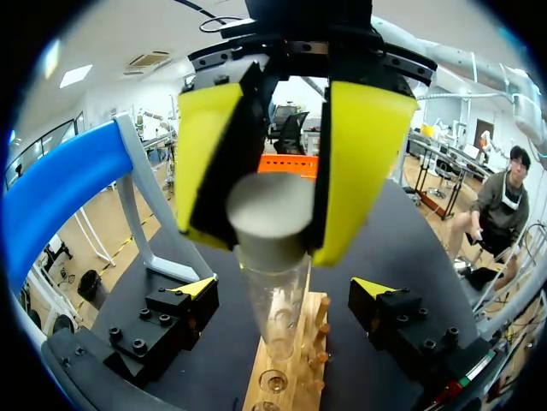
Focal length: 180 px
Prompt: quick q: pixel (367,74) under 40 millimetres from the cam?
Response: no

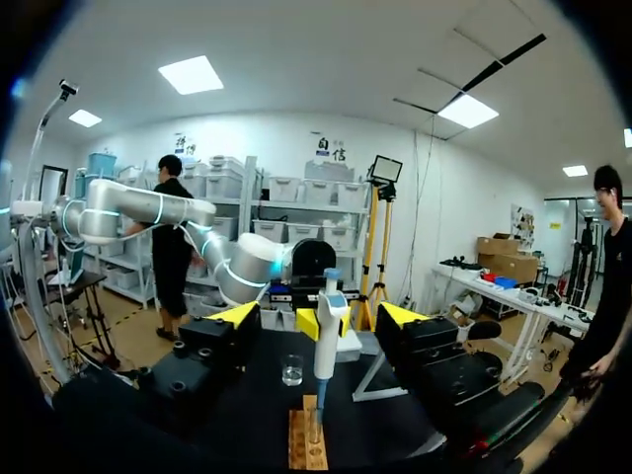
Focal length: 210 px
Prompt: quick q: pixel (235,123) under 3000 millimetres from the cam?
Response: yes

